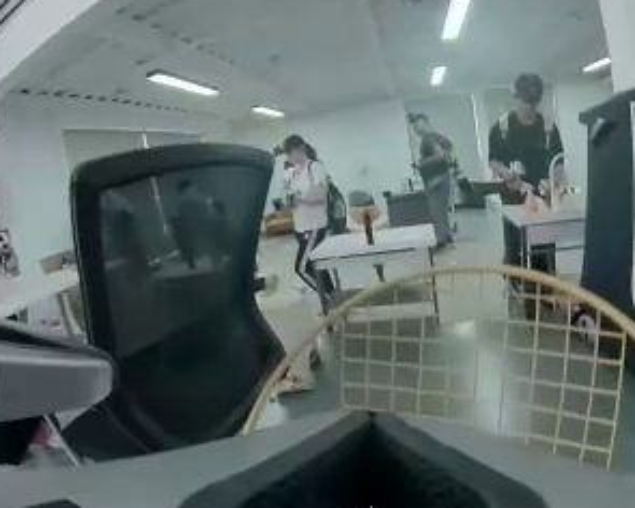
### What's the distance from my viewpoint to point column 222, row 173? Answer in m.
0.593 metres.

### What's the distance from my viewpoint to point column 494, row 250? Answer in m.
3.238 metres.

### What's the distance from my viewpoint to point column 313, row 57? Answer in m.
4.036 metres.

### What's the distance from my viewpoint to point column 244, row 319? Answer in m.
0.820 metres.

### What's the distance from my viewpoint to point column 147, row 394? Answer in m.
0.527 metres.

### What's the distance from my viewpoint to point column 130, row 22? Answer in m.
2.355 metres.

